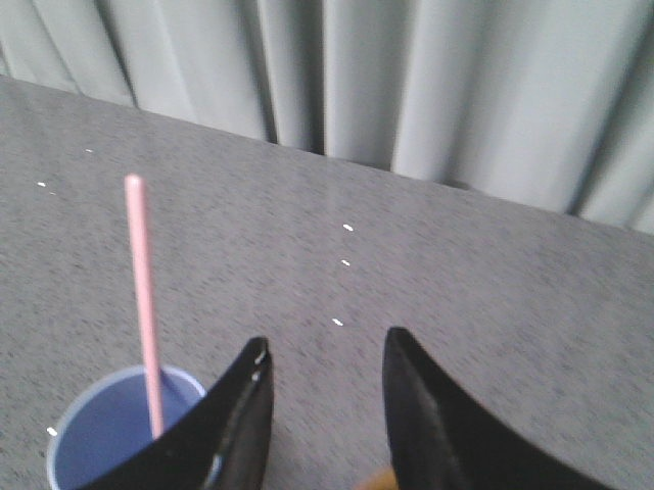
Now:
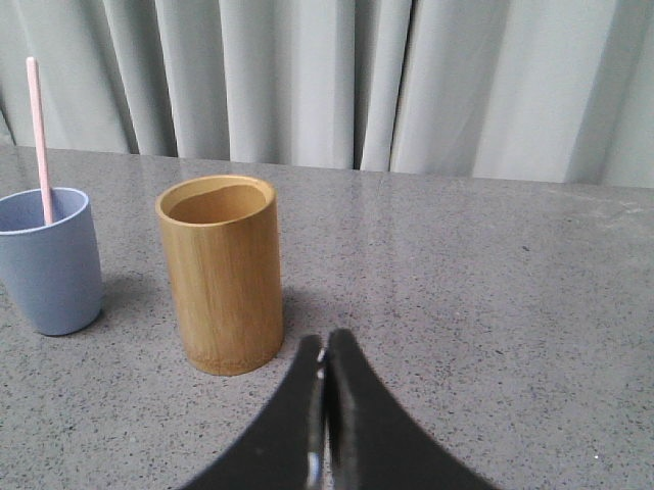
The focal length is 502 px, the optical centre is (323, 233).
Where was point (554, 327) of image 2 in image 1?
out of view
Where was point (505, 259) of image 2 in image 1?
out of view
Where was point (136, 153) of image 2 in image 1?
[275, 141]
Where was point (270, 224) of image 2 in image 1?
out of view
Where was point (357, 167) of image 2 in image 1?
[579, 211]
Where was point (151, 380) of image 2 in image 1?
out of view
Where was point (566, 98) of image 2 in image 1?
out of view
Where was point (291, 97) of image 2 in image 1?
[502, 103]
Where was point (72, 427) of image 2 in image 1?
out of view
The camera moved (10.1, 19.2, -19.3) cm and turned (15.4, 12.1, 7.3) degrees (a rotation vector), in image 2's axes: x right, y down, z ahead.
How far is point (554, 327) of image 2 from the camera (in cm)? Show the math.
Same point in image 1: out of view, so can't triangulate
Estimated depth: about 42.2 cm
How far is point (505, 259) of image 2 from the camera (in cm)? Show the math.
Same point in image 1: out of view, so can't triangulate
Estimated depth: about 51.4 cm
